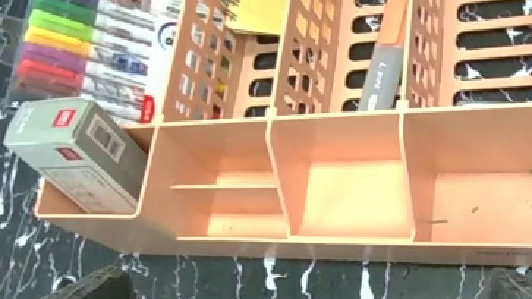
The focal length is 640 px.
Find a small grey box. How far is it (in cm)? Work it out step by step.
Location: (66, 138)
Edge pixels: (23, 102), (138, 196)
Size in the image = √((138 - 23)² + (196 - 102)²) = 149 px
Actual size ≈ 8.9 cm
Depth = focal length · actual size / size in the image = 640 · 8.9 / 149 = 38.2 cm
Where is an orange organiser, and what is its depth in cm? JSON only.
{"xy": [287, 178], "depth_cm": 39.4}
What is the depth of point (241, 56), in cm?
50.5
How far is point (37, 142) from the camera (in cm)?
37.3
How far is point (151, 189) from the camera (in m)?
0.39
